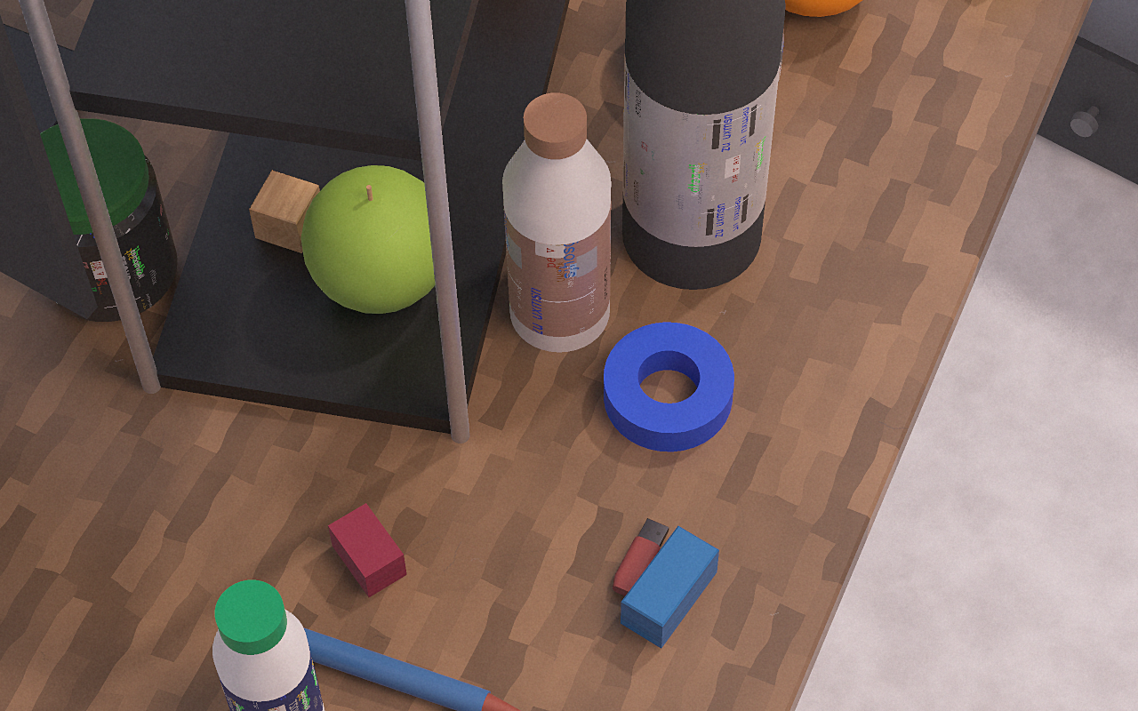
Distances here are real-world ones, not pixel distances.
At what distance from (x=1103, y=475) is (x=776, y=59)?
1.16m

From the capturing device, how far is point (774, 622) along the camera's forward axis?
1117 mm

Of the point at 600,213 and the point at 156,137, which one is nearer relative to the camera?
the point at 600,213

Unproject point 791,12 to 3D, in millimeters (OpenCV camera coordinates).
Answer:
(129, -199, 1326)

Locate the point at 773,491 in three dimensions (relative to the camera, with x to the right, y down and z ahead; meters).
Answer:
(0.103, 0.069, 1.156)

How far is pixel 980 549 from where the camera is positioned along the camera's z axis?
6.929 ft

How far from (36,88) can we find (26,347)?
17.0cm

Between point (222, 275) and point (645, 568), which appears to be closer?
point (645, 568)

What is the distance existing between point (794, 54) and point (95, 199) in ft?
1.46

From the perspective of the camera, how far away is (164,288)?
1214mm

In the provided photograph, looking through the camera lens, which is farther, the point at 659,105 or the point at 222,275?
the point at 222,275

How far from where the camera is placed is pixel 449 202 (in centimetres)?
123.9

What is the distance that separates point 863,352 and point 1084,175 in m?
1.22

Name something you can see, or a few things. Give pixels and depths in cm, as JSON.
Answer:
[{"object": "USB stick", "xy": [639, 555], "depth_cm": 112.7}]

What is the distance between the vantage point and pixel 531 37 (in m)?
1.30

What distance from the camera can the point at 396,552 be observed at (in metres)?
1.11

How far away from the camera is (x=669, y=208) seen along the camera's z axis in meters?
1.17

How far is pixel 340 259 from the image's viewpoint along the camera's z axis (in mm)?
1149
